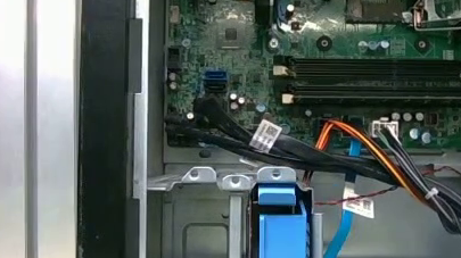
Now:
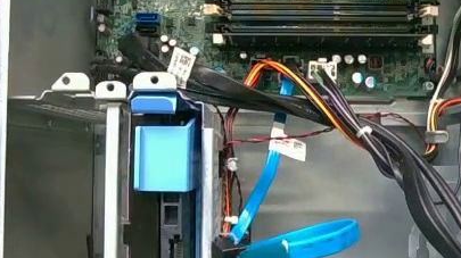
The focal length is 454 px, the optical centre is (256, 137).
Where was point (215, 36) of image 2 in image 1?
[284, 97]
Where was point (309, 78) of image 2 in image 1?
[374, 138]
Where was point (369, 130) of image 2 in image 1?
[436, 191]
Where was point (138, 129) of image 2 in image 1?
[261, 218]
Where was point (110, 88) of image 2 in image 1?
[235, 180]
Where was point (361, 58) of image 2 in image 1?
[418, 116]
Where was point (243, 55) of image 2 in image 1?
[308, 112]
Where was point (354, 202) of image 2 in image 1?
[407, 247]
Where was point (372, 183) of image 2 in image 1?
[424, 229]
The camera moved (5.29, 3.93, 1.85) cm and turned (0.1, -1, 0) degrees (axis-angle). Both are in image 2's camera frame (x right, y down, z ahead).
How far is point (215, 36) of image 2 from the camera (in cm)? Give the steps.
In image 1: (284, 97)
Lens distortion: small
With the camera's turn undone = (284, 97) rotated by (-0.1, 1, 0) degrees = (292, 98)
Disparity in x = 292 - 215 = 77 px
Pixels from centre = 292 - 256 = 36 px
Depth = (focal length × move right - pixels from centre × move ahead) / disparity = (454 × 5.29 - 36 × 1.85) / 77 = (2401.66 - 66.6) / 77 = 2335.06 / 77 = 30.3 cm
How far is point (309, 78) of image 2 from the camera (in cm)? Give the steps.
In image 1: (374, 138)
Lens distortion: small
With the camera's turn undone = (374, 138) rotated by (-0.1, 1, 0) degrees = (382, 139)
Disparity in x = 382 - 309 = 73 px
Pixels from centre = 382 - 256 = 126 px
Depth = (focal length × move right - pixels from centre × move ahead) / disparity = (454 × 5.29 - 126 × 1.85) / 73 = (2401.66 - 233.1) / 73 = 2168.56 / 73 = 29.7 cm
